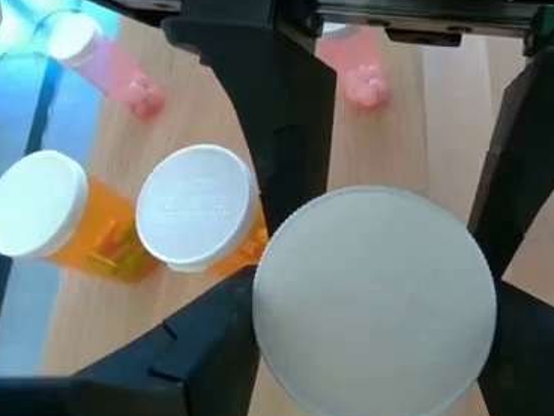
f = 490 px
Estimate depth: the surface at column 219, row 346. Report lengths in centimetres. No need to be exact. About 7 cm.
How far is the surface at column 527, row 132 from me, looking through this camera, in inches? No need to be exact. I'd estimate 4 in.
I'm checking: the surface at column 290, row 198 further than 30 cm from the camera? no
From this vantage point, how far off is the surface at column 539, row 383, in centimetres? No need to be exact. Roughly 7 cm from the viewpoint.
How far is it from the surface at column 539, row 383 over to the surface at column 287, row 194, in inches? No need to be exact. Best guess: 3 in.
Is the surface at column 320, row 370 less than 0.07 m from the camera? no
